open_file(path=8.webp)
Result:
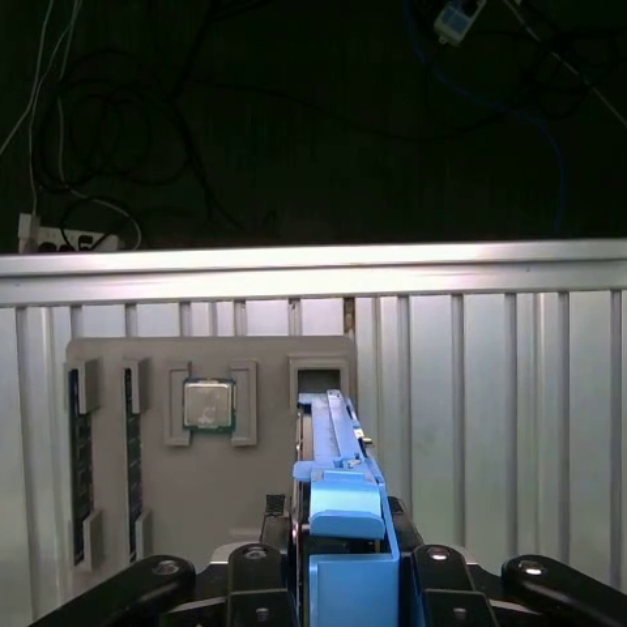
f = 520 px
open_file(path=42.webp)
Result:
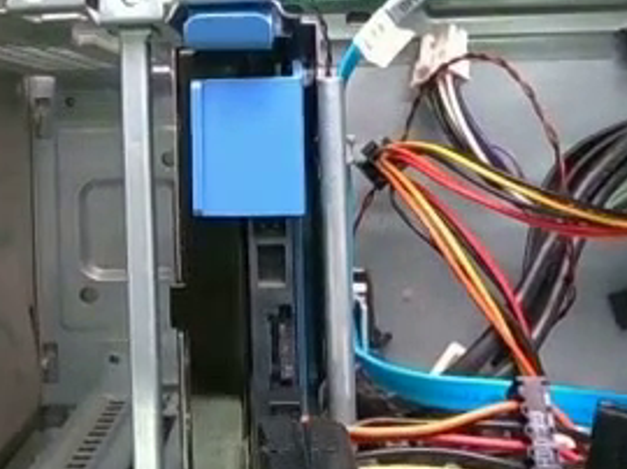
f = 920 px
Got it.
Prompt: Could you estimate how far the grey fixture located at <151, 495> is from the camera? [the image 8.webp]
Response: 14.7 inches.

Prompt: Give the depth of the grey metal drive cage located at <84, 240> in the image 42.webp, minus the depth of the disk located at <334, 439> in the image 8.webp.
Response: 6.1 inches.

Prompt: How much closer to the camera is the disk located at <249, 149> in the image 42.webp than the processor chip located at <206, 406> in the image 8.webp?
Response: 7.3 inches.

